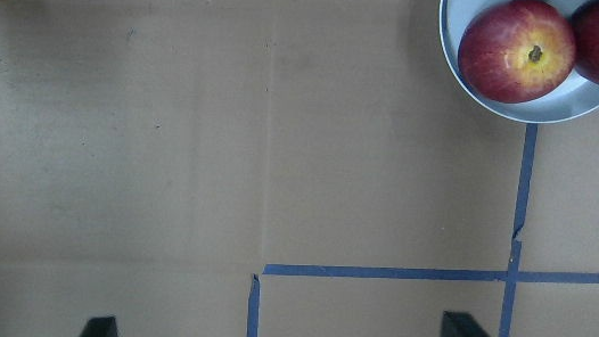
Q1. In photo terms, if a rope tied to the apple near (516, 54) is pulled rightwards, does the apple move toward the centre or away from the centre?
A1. away from the centre

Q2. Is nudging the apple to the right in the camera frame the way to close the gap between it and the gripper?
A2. no

